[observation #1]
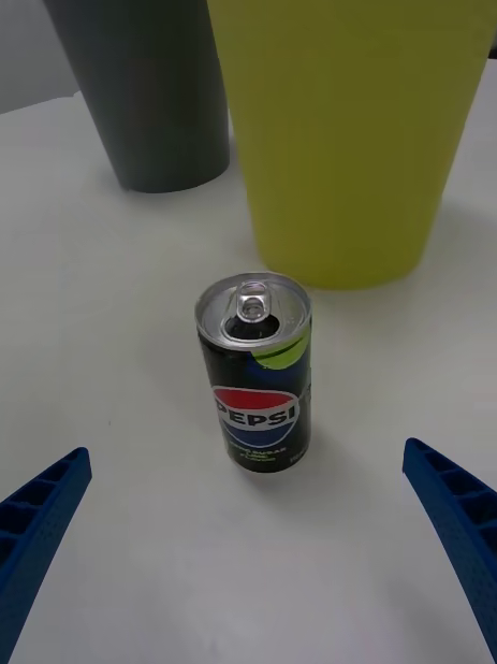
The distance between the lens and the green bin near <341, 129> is 10 in.
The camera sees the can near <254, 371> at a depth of 7 in.
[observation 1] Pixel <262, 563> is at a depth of 8 in.
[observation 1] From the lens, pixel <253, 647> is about 7 in away.
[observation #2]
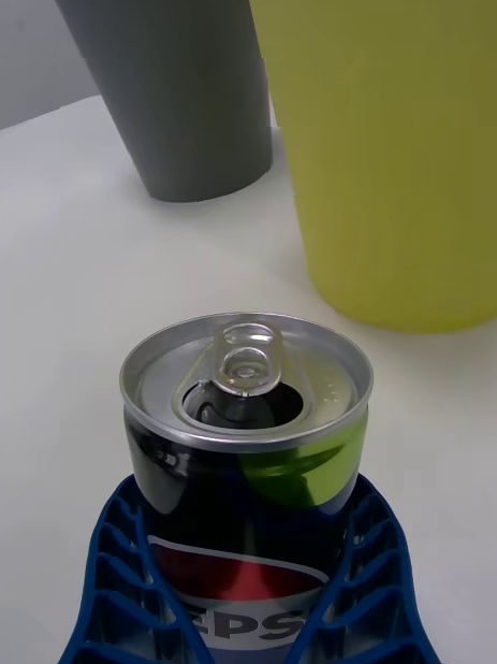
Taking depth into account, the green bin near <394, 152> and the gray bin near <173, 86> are 10 in apart.
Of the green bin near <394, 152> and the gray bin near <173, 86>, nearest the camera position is the green bin.
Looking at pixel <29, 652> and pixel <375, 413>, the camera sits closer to pixel <29, 652>.
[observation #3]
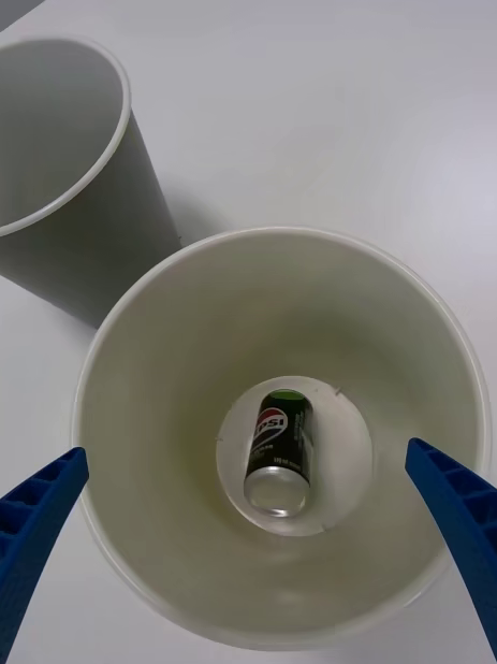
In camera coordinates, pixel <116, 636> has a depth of 15 in.
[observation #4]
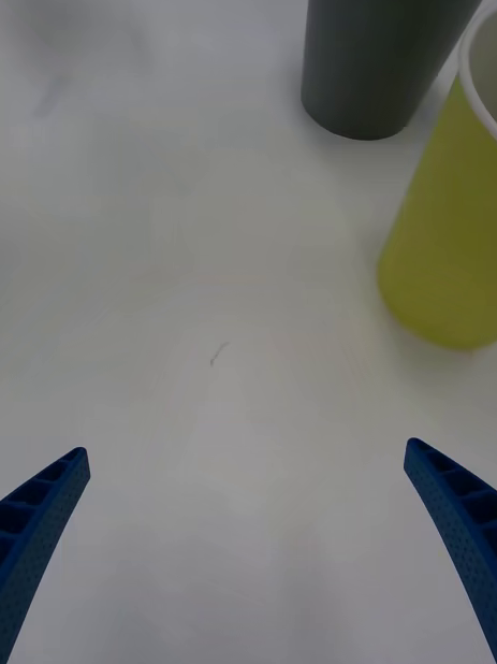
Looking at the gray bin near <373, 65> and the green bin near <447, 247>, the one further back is the gray bin.
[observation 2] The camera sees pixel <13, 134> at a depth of 31 in.
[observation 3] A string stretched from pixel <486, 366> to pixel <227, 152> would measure 16 in.
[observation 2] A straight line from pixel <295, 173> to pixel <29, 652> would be 10 in long.
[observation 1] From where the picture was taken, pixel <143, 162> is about 20 in away.
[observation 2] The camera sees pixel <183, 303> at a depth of 13 in.
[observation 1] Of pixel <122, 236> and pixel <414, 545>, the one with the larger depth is pixel <122, 236>.
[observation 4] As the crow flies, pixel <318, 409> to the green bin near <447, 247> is 7 in.
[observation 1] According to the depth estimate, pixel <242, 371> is 7 in from the camera.
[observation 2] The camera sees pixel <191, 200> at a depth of 18 in.
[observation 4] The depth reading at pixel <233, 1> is 25 in.
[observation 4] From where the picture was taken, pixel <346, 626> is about 13 in away.
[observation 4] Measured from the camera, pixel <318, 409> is 15 in away.
